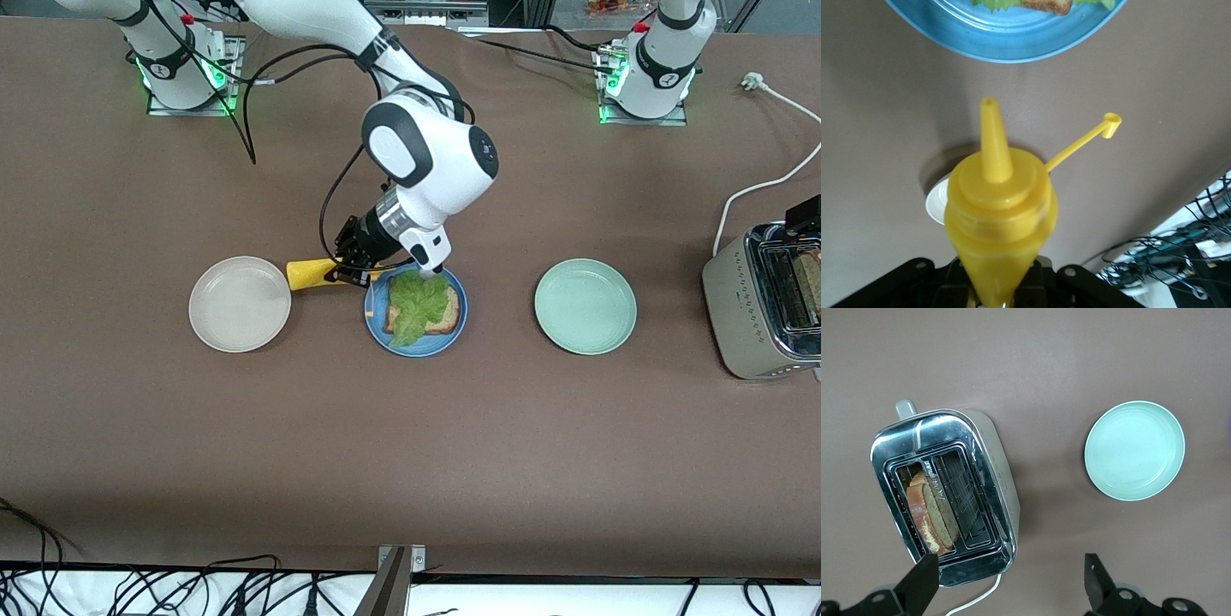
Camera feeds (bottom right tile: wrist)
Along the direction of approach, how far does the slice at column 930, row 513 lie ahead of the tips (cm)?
13.2
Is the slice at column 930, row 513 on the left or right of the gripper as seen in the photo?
left
